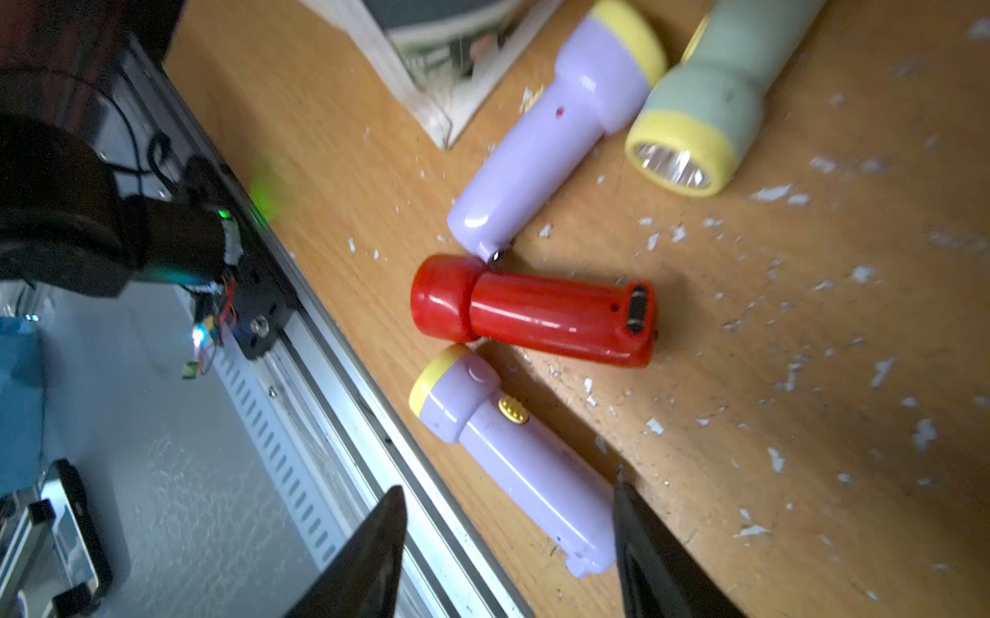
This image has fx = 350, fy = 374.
Q1. Toward the half-hidden flashlight @ <558, 490> in the image: is the lilac flashlight @ <610, 61> moved up or down?
A1. Down

Q2. Looking at this image, is the half-hidden flashlight @ <558, 490> to the left of the gripper?
A2. No

Q3. Hey, if someone wanted to slide the lilac flashlight @ <610, 61> so it lines up with the gripper, would they push it right or left in the photo?
A3. Left

Q4. Is the direct distance between the pale green flashlight @ <692, 134> and the gripper's fingertips over 24cm?
A4. No

Q5. If the gripper travels 5cm the way it's pointing, do its fingertips stop short of the point level with the lilac flashlight @ <610, 61>?
A5. Yes

